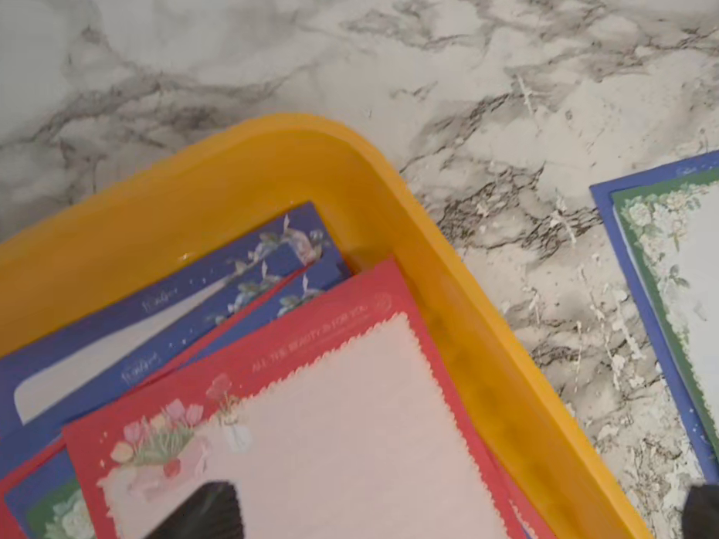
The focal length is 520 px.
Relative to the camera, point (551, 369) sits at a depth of 30.3 centimeters.
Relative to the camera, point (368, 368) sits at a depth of 29.1 centimeters.
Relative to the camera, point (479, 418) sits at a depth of 28.4 centimeters.
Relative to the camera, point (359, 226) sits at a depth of 29.7 centimeters.
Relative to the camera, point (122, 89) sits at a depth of 33.3 centimeters.
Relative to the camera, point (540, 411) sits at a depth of 23.0 centimeters.
